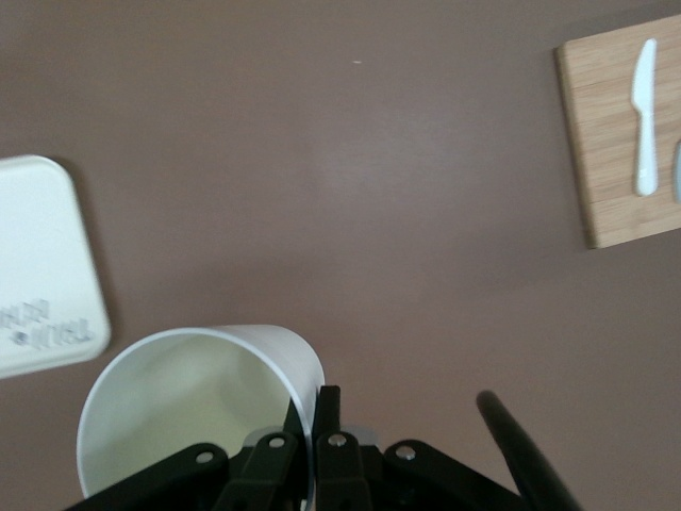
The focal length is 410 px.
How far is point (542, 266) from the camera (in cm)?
49.3
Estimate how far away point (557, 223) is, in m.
0.489
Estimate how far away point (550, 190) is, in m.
0.485
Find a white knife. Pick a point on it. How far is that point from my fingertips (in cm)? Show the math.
Where the fingertips would meet: pixel (315, 407), depth ≈ 16.4 cm
White knife: pixel (644, 117), depth ≈ 46.7 cm
Ahead = object depth − fingertip depth = 46.7 − 16.4 = 30.3 cm
Right of the fingertips ≈ 35.6 cm
Down from the fingertips ≈ -22.0 cm
Distance = √(ahead² + right² + down²) = √(30.3² + 35.6² + (-22.0)²) = 51.7 cm
